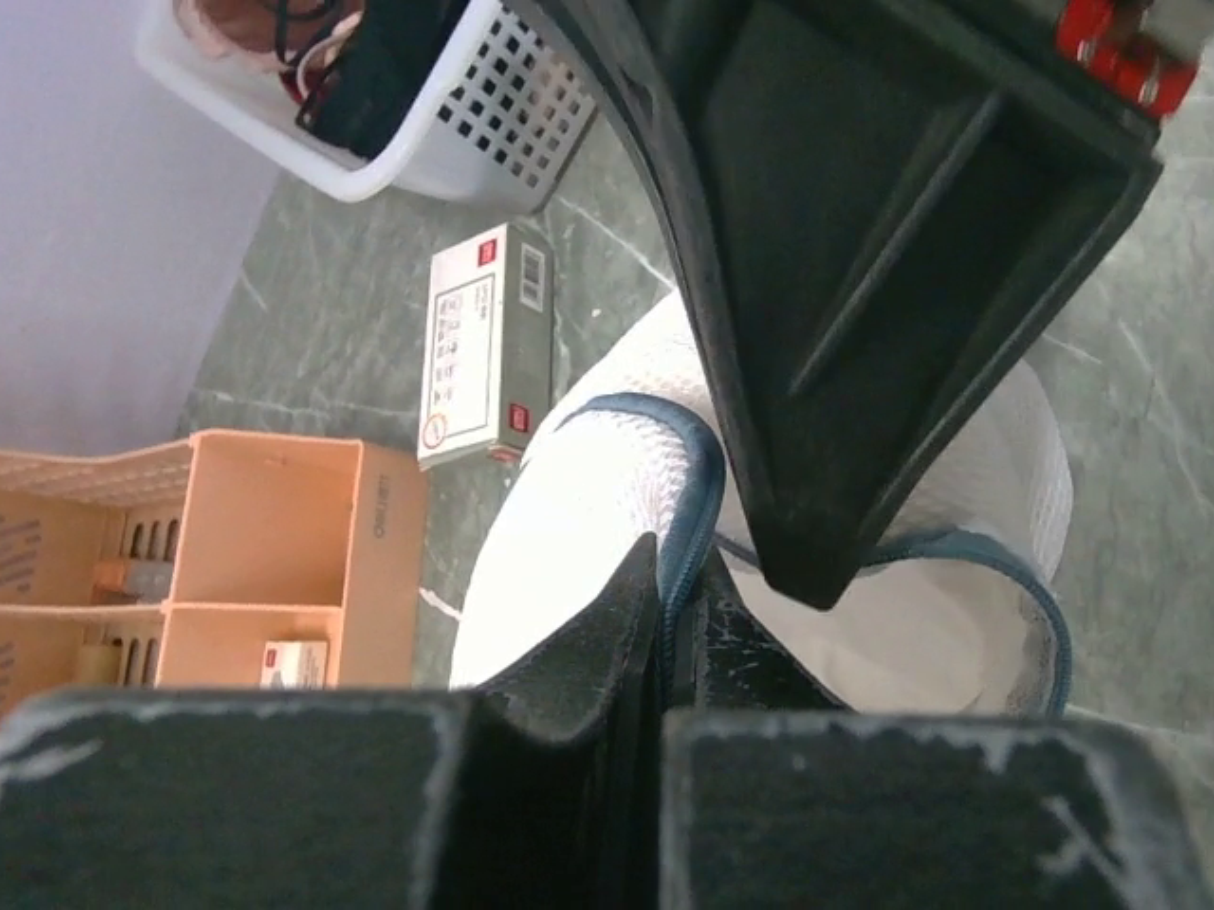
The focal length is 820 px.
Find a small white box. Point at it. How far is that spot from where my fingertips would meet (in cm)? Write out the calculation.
Where the fingertips would meet: at (683, 556), depth ≈ 14.9 cm
Small white box: at (486, 345), depth ≈ 38.1 cm
Forward = object depth - fingertip depth = 38.1 - 14.9 = 23.2 cm
Right of the fingertips ≈ -10.1 cm
Down from the fingertips ≈ -7.1 cm
Straight-line distance = √(forward² + right² + down²) = √(23.2² + (-10.1)² + (-7.1)²) = 26.3 cm
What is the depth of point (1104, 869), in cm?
3.0
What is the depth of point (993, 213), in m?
0.107
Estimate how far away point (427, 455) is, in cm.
38.4
